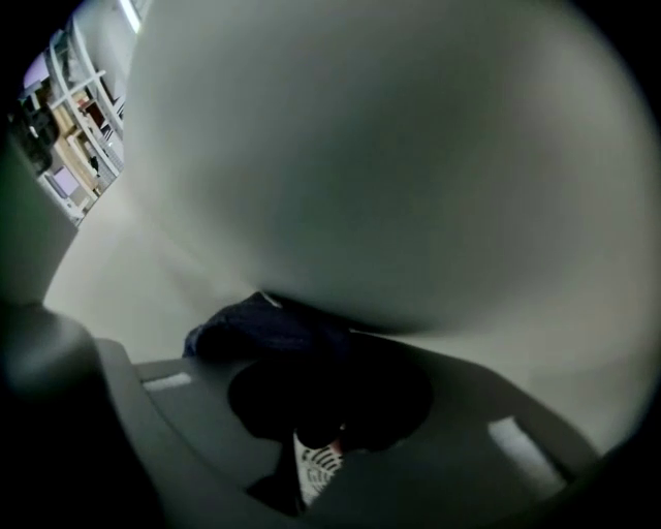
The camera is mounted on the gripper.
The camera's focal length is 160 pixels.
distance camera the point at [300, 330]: 9.2 centimetres
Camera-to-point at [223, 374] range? 5.7 centimetres
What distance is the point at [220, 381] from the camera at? 5.1 centimetres
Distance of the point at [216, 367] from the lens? 6.1 centimetres
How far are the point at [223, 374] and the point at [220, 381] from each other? 0.6 centimetres
